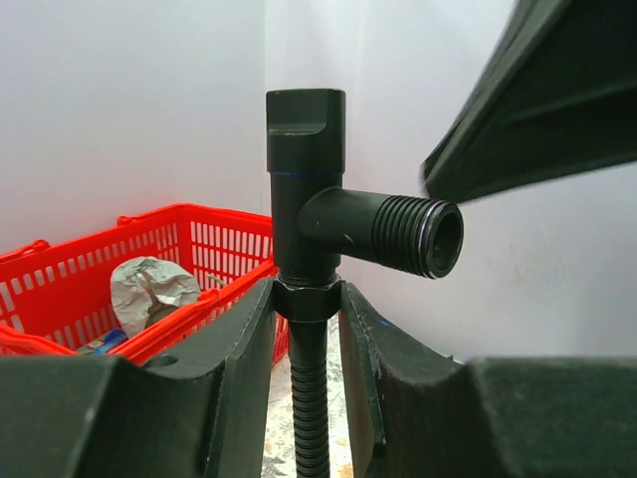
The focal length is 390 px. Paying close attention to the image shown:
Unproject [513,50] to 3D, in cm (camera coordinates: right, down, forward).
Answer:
(6.8, -6.4, 12.9)

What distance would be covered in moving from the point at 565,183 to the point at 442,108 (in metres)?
0.233

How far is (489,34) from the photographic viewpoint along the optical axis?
0.605 meters

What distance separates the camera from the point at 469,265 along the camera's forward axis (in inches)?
28.61

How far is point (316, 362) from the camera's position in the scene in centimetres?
13.9

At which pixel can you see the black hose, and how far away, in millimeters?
(310, 418), 146 millimeters

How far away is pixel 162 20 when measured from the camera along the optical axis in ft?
2.190

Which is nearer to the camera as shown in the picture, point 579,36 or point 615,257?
point 579,36

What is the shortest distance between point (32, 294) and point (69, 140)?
0.775 feet

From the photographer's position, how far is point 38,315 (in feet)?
1.831

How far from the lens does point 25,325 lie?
0.543 meters

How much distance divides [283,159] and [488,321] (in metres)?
0.723

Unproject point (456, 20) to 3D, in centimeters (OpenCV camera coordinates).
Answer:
(23.6, -36.0, 62.6)

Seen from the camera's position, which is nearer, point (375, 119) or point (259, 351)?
point (259, 351)

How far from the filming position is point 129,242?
2.258 feet

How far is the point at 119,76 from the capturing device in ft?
2.082

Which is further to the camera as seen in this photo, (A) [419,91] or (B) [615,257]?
(A) [419,91]

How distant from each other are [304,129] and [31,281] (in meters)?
0.590
